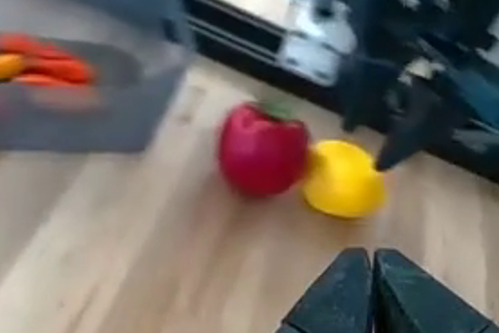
what is distance between the yellow lemon @ (344, 190) and the red fruit @ (264, 138)
Tell me briefly. 7.4 cm or so.
Hey, how wide's the red fruit @ (264, 138)? Tell me briefly. Something like 6.2 cm.
